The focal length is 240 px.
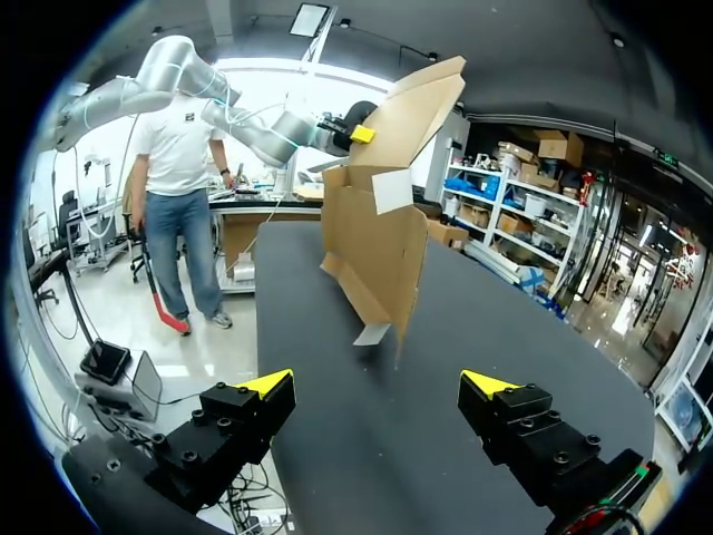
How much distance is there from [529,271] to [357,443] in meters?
2.585

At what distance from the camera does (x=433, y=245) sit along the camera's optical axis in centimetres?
87.4

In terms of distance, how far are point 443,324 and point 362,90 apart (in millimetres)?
3699

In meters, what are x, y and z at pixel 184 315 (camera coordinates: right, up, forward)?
(-1.146, -0.185, 1.073)

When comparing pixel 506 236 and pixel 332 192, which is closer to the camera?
pixel 332 192

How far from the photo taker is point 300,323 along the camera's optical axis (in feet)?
1.046

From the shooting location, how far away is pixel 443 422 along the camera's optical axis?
211mm

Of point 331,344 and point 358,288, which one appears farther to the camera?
point 358,288

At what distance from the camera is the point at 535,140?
93.56 inches

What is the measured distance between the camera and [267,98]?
7.013 feet

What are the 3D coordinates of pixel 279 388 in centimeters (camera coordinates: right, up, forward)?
(-4.0, -4.4, 8.7)

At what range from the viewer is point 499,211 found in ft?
8.758

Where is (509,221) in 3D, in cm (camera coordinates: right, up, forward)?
(174.1, 81.9, 255.8)

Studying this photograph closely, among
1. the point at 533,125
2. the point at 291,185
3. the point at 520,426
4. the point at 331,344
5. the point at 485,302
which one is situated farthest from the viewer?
the point at 533,125

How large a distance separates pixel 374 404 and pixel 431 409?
0.063 m

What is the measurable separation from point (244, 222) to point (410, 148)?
1.541 metres

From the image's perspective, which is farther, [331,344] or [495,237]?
[495,237]

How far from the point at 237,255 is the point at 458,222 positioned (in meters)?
2.923

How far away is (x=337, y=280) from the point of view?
454 millimetres

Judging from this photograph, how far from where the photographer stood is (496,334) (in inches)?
15.18

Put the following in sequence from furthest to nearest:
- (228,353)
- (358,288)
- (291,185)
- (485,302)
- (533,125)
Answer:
(533,125) → (291,185) → (228,353) → (485,302) → (358,288)

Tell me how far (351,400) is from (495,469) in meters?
0.172

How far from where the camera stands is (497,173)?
2.553 m
